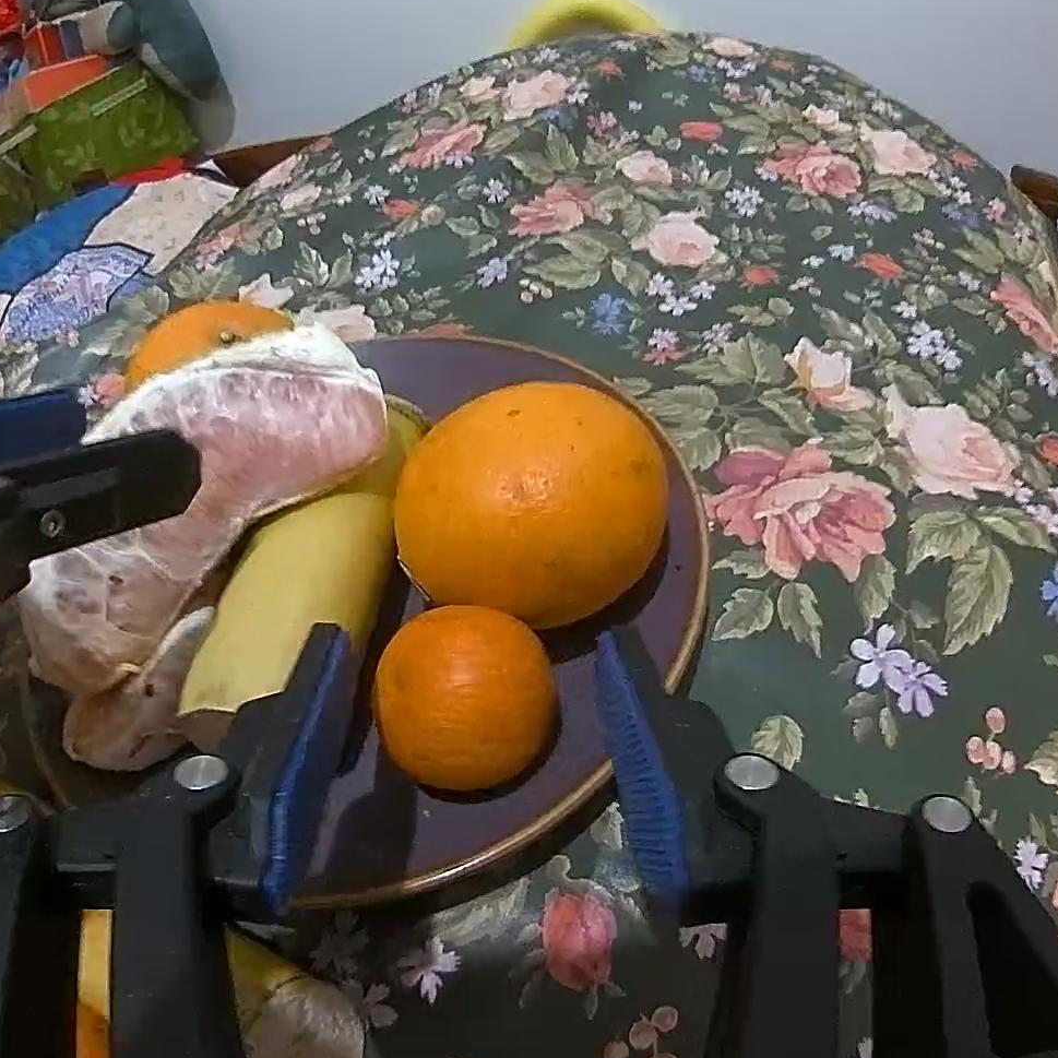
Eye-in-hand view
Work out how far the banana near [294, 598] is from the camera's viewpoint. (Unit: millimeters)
140 mm

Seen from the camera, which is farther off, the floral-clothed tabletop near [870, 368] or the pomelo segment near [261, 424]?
the floral-clothed tabletop

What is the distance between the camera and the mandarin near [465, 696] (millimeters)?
115 mm

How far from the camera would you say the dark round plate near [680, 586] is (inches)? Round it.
6 in

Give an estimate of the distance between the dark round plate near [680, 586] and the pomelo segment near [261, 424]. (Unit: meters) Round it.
0.10 m

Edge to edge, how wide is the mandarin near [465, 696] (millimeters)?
35 mm

